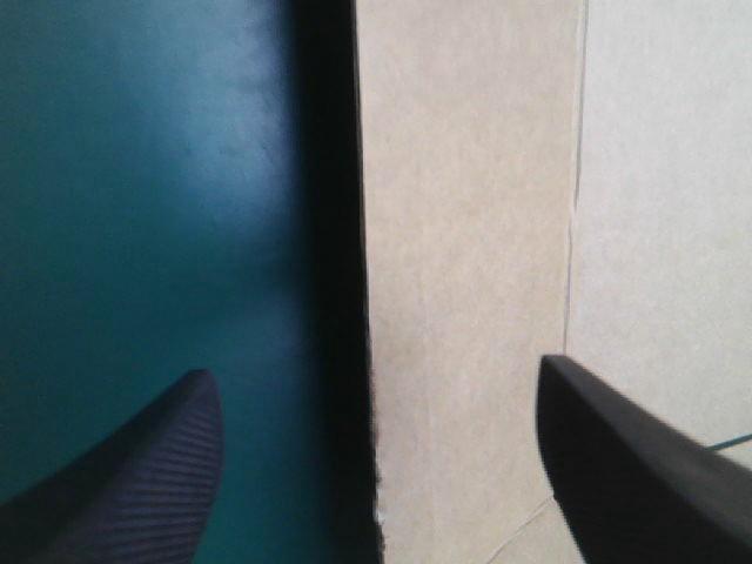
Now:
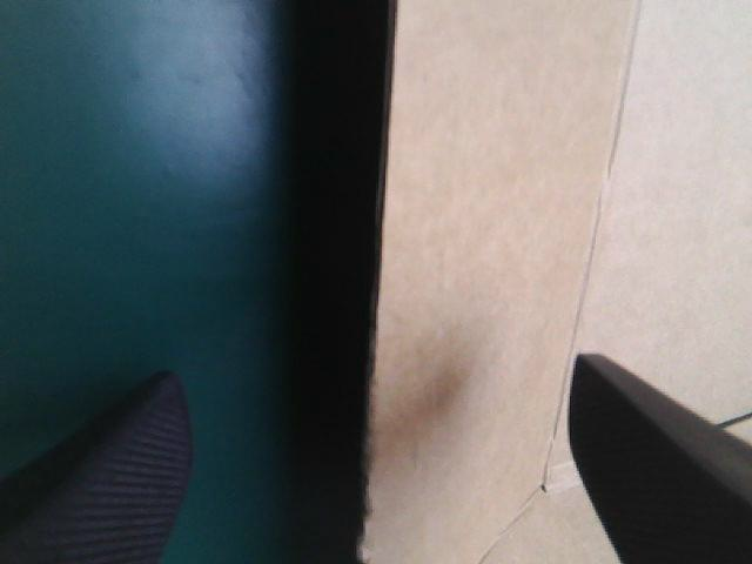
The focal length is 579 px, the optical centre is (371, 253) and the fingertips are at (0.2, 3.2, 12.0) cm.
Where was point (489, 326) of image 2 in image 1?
[471, 336]
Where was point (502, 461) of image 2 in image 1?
[503, 460]
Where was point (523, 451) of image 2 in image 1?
[525, 456]
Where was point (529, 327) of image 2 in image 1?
[512, 340]
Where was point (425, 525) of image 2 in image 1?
[432, 504]
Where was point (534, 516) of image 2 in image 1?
[545, 522]
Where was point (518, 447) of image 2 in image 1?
[519, 451]
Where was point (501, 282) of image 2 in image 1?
[477, 299]
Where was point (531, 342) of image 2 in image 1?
[516, 354]
